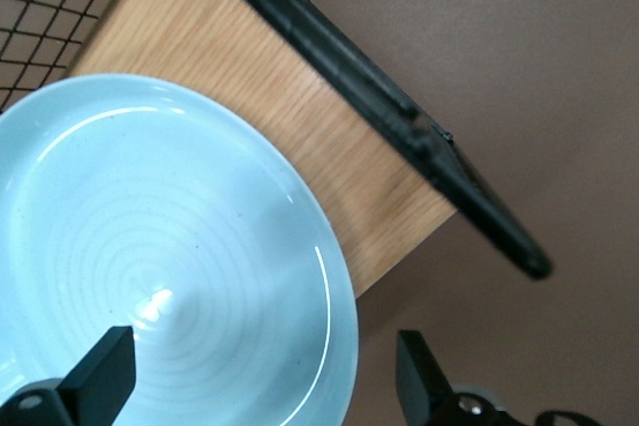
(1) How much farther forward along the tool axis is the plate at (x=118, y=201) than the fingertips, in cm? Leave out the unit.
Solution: 3.5
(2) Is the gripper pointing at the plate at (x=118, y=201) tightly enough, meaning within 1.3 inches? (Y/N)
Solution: N
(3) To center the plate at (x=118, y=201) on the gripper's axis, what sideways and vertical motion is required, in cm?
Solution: 6.7 to the left, 4.6 up
